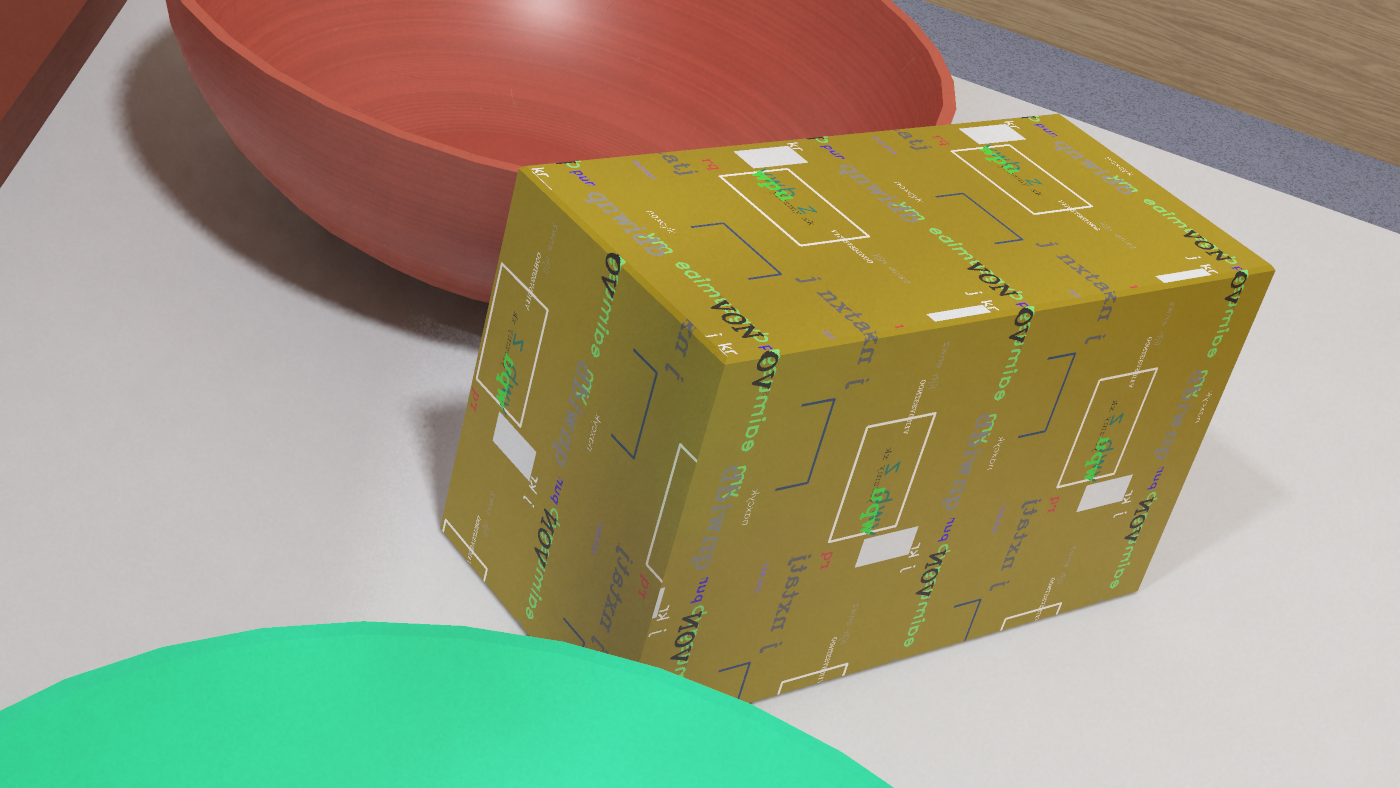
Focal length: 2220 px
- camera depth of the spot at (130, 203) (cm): 48
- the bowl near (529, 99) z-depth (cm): 55
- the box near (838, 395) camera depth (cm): 35
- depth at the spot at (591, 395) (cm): 36
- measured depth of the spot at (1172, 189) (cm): 62
